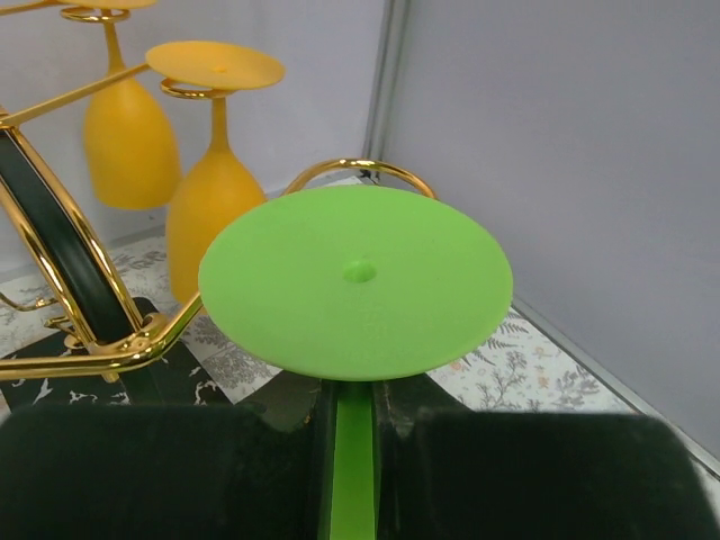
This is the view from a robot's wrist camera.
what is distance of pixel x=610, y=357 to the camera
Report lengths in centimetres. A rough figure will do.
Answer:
52 cm
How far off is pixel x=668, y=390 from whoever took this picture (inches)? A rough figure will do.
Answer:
19 in
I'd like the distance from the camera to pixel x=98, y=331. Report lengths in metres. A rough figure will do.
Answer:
0.15 m
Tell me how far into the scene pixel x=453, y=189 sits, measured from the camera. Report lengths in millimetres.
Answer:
649 mm
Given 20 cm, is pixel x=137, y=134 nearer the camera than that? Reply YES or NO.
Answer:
NO
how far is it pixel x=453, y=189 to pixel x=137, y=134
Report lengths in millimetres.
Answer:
429 mm
